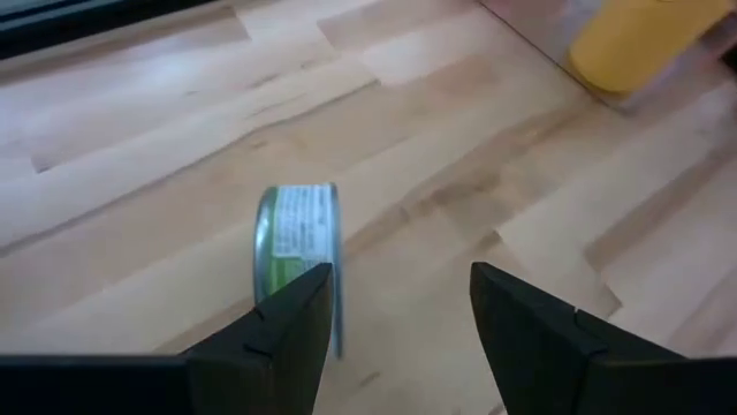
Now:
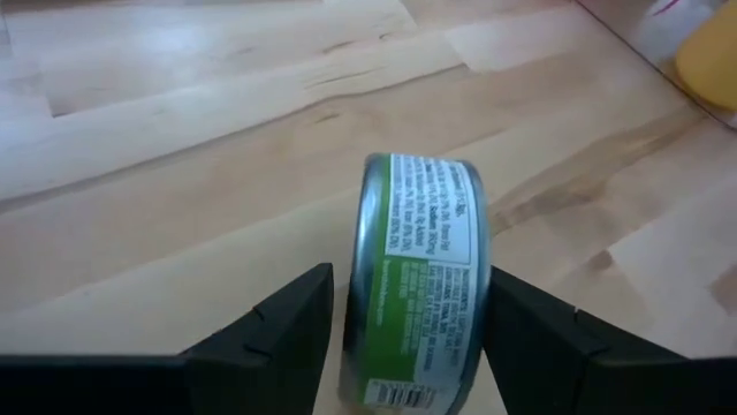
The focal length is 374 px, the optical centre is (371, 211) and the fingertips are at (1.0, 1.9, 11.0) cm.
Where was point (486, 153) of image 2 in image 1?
[391, 160]
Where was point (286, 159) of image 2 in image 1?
[224, 186]
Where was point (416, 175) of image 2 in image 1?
[293, 201]
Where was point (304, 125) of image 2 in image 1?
[237, 155]
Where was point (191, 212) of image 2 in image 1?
[153, 237]
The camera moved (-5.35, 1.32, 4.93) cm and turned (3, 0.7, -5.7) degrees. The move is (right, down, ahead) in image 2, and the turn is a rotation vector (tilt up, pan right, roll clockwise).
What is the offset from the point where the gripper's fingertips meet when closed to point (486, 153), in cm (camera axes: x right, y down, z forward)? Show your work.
Same point in image 1: (391, 160)
Lens distortion: small
Without the rotation = (391, 160) rotated by (-3, -0.7, 5.7) degrees = (390, 182)
Parallax in x = 390 - 486 = -96 px
Pixels from centre = 390 - 371 = 19 px
Depth = (focal length × move right - pixels from centre × move ahead) / parallax = (374 × (-5.35) - 19 × 4.93) / (-96) = (-2000.9 - 93.67) / (-96) = -2094.57 / (-96) = 21.8 cm
Right of the camera = (x - centre x) × depth / focal length = (486 - 371) × 21.8 / 374 = 6.7 cm
Down from the camera = (y - centre y) × depth / focal length = (153 - 211) × 21.8 / 374 = -3.4 cm
From the fingertips = (right, down, depth) - fingertips = (6.7, -3.4, 21.8) - (1.0, 1.9, 11.0) = (5.7, -5.3, 10.8) cm
Would closing now pinch that exact spot? no
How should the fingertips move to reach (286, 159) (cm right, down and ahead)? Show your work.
Same point in image 1: (224, 186)
Lens distortion: small
Without the rotation = (224, 186) rotated by (-3, -0.7, 5.7) degrees = (221, 191)
Parallax in x = 221 - 286 = -65 px
Pixels from centre = 221 - 371 = -150 px
Depth = (focal length × move right - pixels from centre × move ahead) / parallax = (374 × (-5.35) - (-150) × 4.93) / (-65) = (-2000.9 - (-739.5)) / (-65) = -1261.4 / (-65) = 19.4 cm
Right of the camera = (x - centre x) × depth / focal length = (286 - 371) × 19.4 / 374 = -4.4 cm
Down from the camera = (y - centre y) × depth / focal length = (159 - 211) × 19.4 / 374 = -2.7 cm
From the fingertips = (right, down, depth) - fingertips = (-4.4, -2.7, 19.4) - (1.0, 1.9, 11.0) = (-5.4, -4.6, 8.4) cm
Would closing now pinch that exact spot? no
